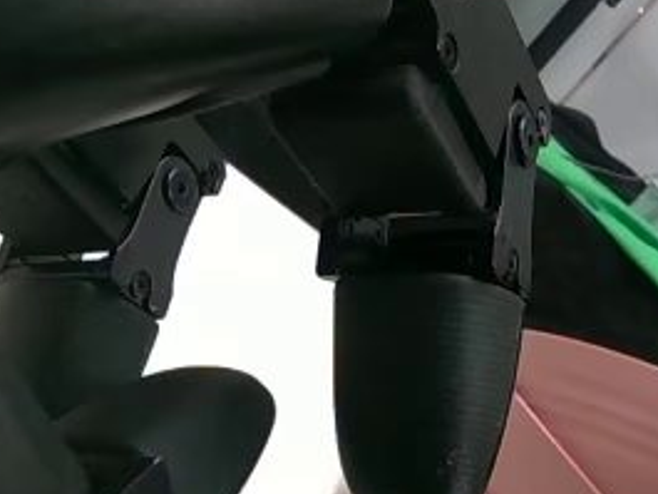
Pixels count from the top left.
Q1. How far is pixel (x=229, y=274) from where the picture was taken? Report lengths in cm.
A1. 48.0

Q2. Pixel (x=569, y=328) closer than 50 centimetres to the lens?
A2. nope

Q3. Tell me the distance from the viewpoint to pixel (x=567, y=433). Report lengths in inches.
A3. 11.0

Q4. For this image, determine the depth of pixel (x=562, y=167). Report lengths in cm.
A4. 101.7

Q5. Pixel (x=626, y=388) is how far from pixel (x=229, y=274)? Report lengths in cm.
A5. 24.4

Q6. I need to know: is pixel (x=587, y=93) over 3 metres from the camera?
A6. nope

